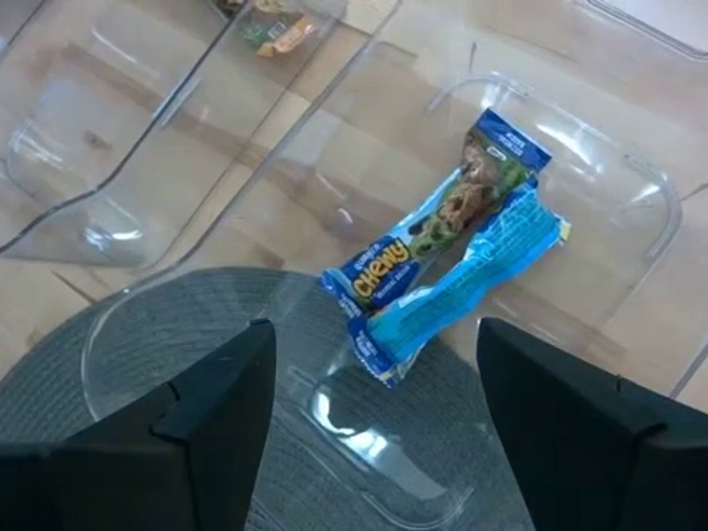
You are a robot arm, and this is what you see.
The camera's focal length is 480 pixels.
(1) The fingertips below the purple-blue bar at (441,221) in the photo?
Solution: yes
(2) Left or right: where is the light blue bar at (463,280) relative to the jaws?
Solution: right
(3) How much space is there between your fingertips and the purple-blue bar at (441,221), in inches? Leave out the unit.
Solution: 5.6
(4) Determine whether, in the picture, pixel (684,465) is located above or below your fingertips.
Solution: below
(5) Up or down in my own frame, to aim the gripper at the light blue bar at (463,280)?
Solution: down
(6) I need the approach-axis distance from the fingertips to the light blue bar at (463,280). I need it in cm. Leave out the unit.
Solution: 11.2
